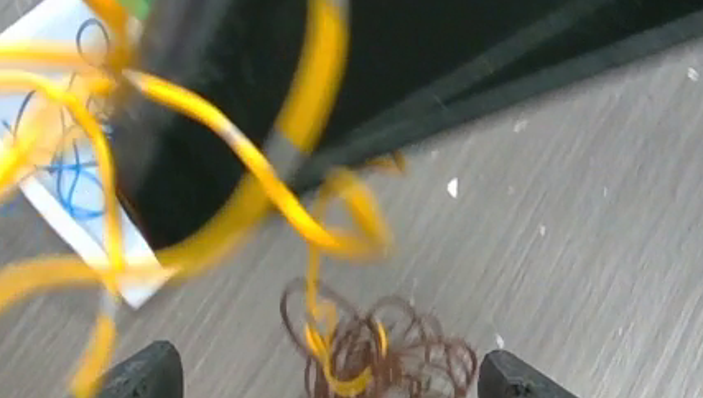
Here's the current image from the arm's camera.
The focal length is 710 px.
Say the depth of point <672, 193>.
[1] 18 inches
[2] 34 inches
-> 1
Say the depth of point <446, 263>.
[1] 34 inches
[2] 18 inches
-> 2
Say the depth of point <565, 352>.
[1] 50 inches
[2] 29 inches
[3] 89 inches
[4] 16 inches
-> 4
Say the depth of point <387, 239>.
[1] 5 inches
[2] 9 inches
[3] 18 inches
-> 3
